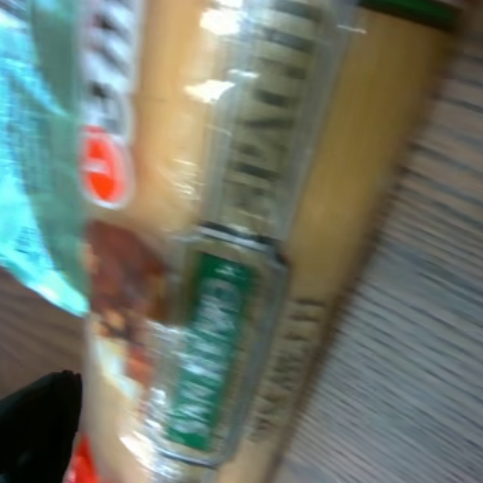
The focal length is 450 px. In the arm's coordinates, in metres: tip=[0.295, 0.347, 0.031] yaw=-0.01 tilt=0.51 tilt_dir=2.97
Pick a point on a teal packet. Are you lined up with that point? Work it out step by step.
Teal packet: pixel (7, 192)
Where the gripper would land: (349, 318)
Offset right in the picture ≈ -0.107 m
Offset up in the picture ≈ 0.029 m
Picture right, in the arm's axes = (cos(yaw), sin(yaw)) = (cos(-0.01), sin(-0.01)) = (1.000, -0.010)
Picture up, in the arm's axes = (-sin(yaw), cos(yaw)) = (0.010, 1.000)
Move = offset right * picture right + offset up * picture up = -0.107 * (1.000, -0.010) + 0.029 * (0.010, 1.000) = (-0.107, 0.030) m
Goal = tip + move = (0.295, 0.347) + (-0.107, 0.030) = (0.188, 0.377) m
Length of the move = sqrt((-0.107)^2 + 0.030^2) = 0.111 m
Lined up (within 0.02 m)? 0.111 >= 0.02, so no
